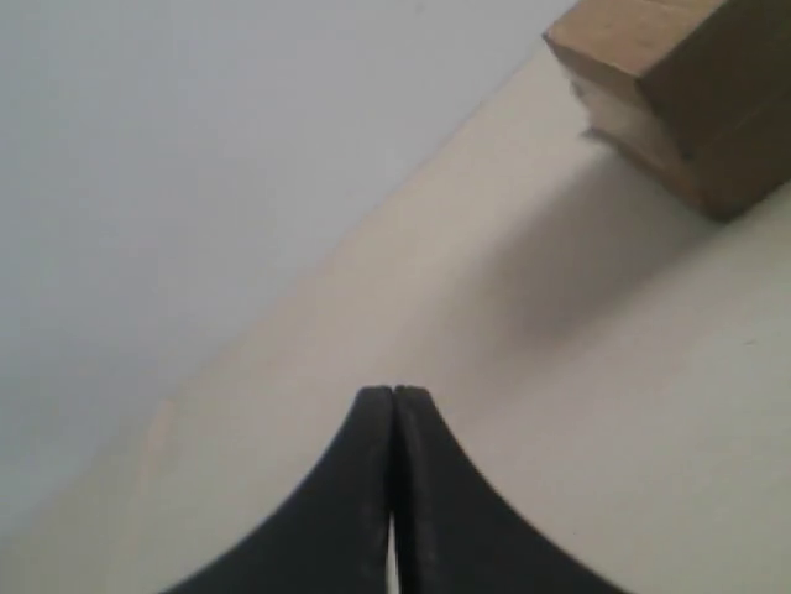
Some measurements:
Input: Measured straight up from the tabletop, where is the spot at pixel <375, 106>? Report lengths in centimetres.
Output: 8.0 cm
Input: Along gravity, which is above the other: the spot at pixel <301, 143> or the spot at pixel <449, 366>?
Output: the spot at pixel <301, 143>
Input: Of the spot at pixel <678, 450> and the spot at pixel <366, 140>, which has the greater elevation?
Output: the spot at pixel <366, 140>
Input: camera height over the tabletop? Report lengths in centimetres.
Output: 25.1 cm
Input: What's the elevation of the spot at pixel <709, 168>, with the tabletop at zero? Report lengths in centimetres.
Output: 4.0 cm
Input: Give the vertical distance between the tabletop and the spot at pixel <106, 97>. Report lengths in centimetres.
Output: 26.7 cm
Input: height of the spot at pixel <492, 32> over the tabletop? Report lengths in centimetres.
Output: 4.8 cm
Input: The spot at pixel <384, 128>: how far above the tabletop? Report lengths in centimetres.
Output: 5.6 cm
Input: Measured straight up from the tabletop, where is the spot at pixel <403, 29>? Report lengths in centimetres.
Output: 11.6 cm
